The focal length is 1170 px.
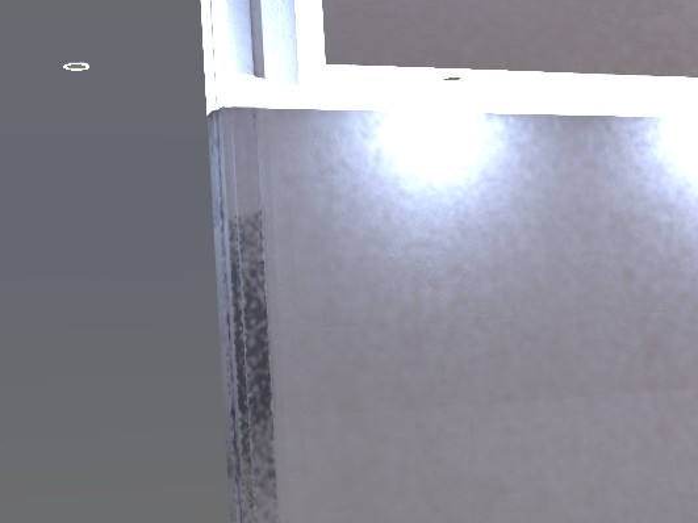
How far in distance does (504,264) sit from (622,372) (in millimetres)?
497

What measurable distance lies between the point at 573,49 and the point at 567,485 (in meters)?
1.23

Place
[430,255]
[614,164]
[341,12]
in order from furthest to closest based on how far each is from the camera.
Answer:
[614,164] → [430,255] → [341,12]

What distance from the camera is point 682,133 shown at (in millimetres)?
3595

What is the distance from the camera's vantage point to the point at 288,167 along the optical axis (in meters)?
3.16

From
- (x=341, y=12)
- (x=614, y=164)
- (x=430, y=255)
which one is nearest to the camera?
(x=341, y=12)

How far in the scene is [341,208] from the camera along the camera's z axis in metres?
3.20

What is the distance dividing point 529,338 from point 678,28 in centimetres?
97

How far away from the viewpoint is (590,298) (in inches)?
135

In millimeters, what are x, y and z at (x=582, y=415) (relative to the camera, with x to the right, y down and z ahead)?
(687, 452, 3386)

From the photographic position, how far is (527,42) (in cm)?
319

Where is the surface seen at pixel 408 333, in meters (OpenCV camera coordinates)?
(0.16, 0.20, 3.23)

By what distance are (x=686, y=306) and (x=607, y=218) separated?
0.38 meters

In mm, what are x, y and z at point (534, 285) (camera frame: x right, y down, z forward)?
(537, 71, 3375)

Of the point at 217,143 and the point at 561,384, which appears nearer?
the point at 217,143

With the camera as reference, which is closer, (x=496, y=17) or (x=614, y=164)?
(x=496, y=17)

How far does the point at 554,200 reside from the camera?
3423 millimetres

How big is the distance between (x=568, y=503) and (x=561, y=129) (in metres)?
1.10

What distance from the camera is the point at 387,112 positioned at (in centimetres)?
328

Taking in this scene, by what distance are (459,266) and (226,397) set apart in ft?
2.48

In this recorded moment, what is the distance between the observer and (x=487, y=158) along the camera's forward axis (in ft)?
11.0

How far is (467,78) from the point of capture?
10.6ft

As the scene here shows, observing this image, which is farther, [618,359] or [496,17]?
[618,359]
